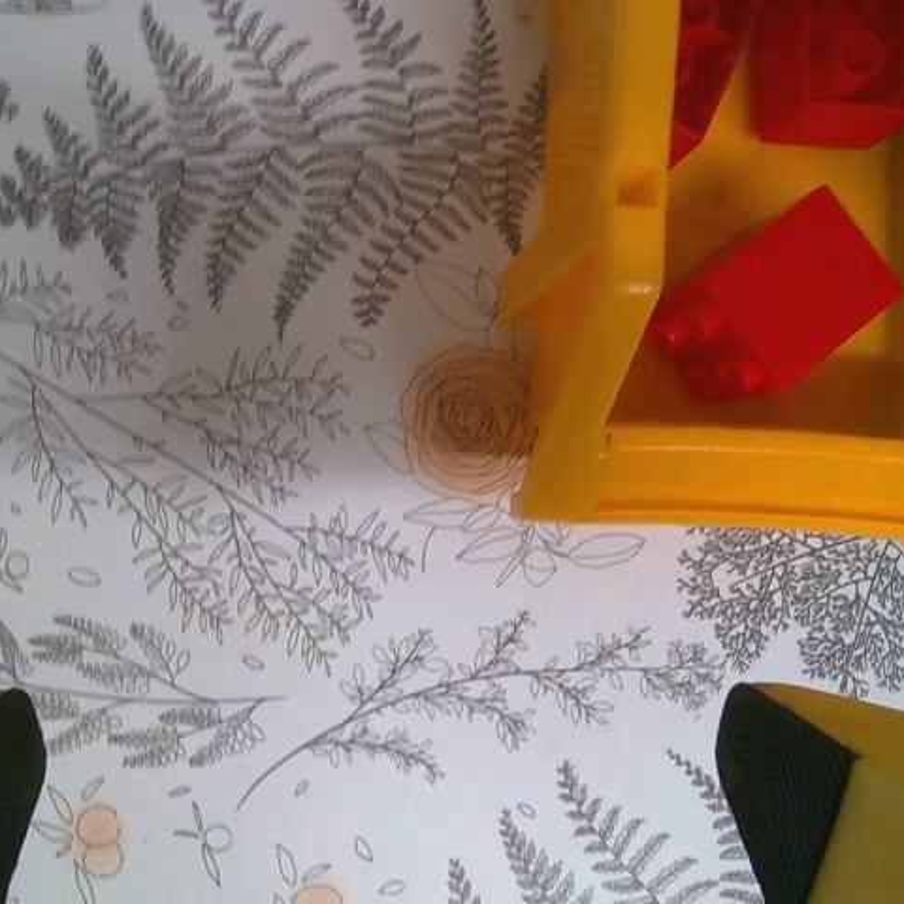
<question>Forward gap along the tool axis between gripper tips and the red studded plastic brick at pixel (786,292) (cm)? Digits only.</question>
<answer>9.6</answer>
<question>In which direction and by how much should the end effector translate sideways to align with the red studded plastic brick at pixel (786,292) (cm)? Digits only. Use signs: + is left.</question>
<answer>-9.4</answer>
